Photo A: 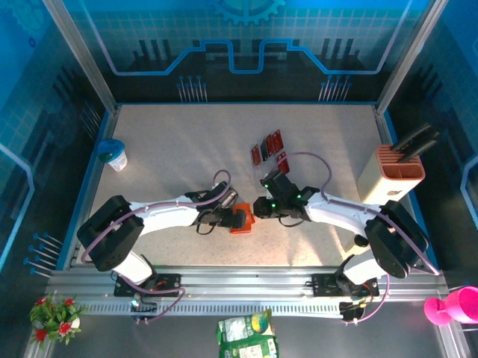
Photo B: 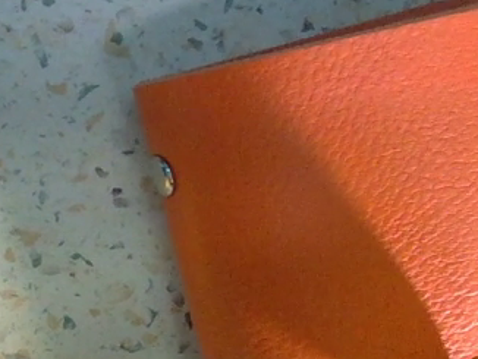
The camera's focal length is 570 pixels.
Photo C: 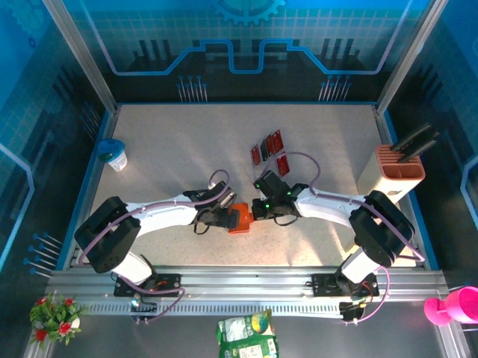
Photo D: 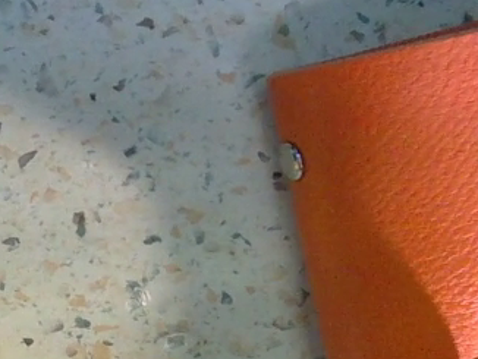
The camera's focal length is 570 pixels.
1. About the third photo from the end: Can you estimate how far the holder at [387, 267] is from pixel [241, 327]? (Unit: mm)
24
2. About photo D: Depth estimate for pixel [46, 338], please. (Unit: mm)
97
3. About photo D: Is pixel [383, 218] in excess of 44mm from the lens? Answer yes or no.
Yes.
